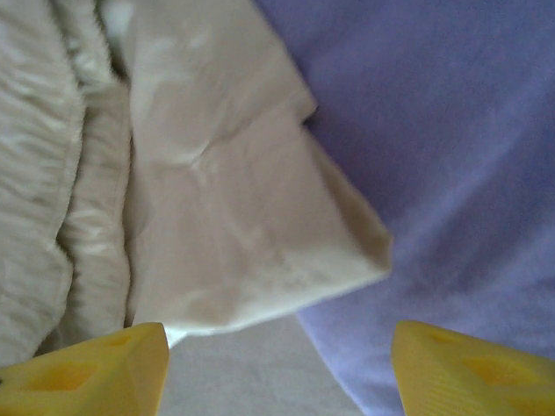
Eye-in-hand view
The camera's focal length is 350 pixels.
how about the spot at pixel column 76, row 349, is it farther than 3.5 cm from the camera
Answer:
Yes
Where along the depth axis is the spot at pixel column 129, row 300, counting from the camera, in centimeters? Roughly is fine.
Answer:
18 cm
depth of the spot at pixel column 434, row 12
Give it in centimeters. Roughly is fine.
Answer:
8 cm
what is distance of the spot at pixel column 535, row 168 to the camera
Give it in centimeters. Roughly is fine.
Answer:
8 cm
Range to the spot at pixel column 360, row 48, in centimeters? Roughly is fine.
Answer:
9 cm
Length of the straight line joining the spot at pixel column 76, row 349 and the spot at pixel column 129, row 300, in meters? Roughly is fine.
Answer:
0.11 m
